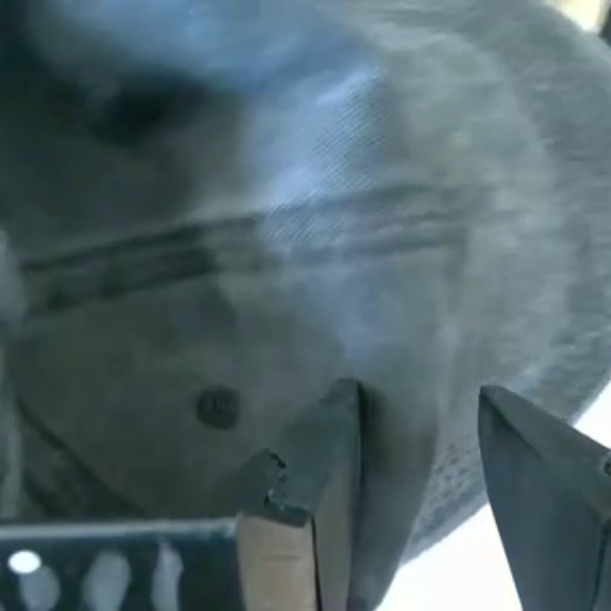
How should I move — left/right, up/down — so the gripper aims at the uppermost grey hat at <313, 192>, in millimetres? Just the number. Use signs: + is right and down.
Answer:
-26, -37
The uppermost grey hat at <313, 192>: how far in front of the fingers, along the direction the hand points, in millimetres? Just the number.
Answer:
40
